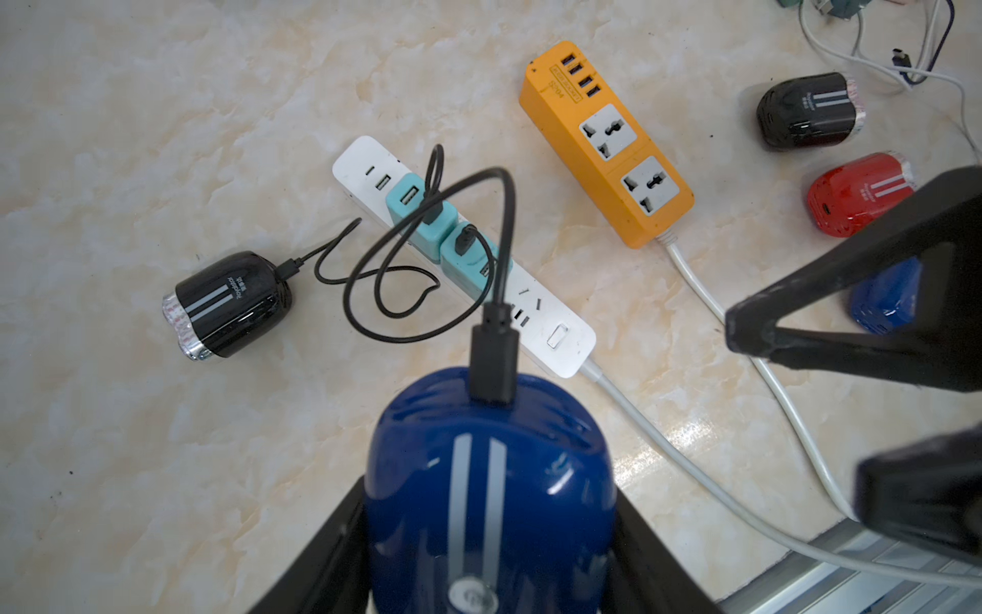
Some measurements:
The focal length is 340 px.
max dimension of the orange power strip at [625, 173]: 15.7 centimeters
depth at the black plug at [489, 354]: 7.0 centimeters
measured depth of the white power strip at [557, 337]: 23.9 centimeters
